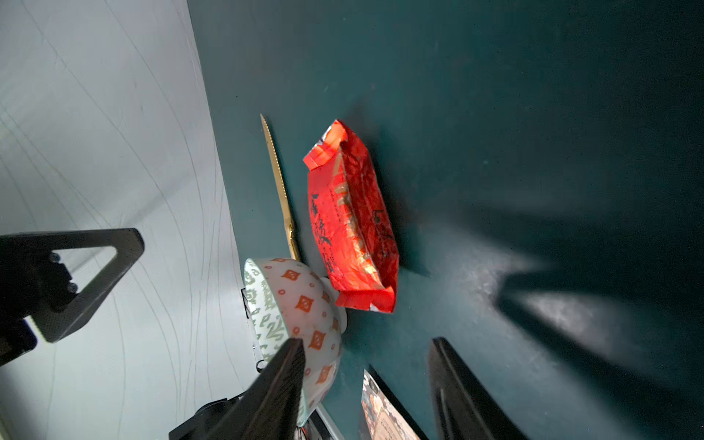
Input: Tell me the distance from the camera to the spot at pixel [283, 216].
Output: roughly 25.7 centimeters
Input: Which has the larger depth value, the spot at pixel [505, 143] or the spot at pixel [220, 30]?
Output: the spot at pixel [220, 30]
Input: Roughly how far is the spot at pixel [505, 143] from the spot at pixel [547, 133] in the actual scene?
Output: roughly 1.3 centimeters
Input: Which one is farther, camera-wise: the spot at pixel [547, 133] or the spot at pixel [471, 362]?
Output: the spot at pixel [471, 362]
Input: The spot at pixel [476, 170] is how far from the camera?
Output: roughly 9.8 centimeters
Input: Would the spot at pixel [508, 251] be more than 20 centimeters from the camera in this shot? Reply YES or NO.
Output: NO
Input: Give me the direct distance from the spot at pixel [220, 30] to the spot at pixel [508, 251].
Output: roughly 42.0 centimeters
